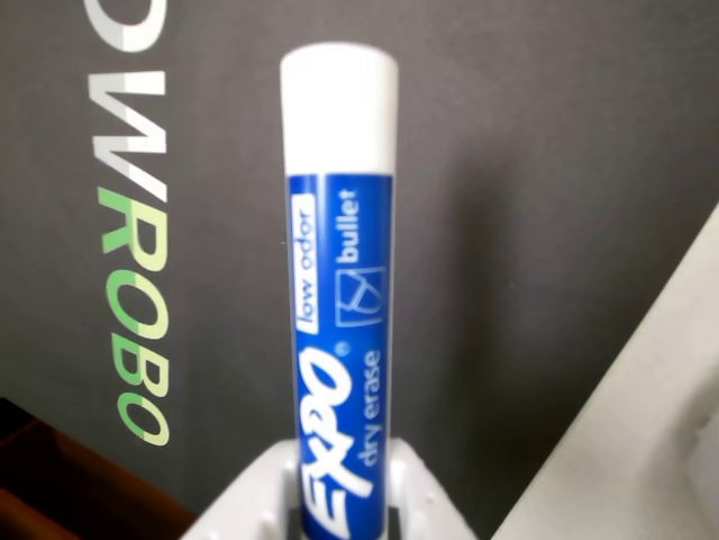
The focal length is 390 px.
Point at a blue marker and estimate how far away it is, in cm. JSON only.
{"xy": [338, 84], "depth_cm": 6.5}
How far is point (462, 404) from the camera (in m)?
0.153
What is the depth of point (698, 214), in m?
0.104
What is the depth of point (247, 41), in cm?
12.7
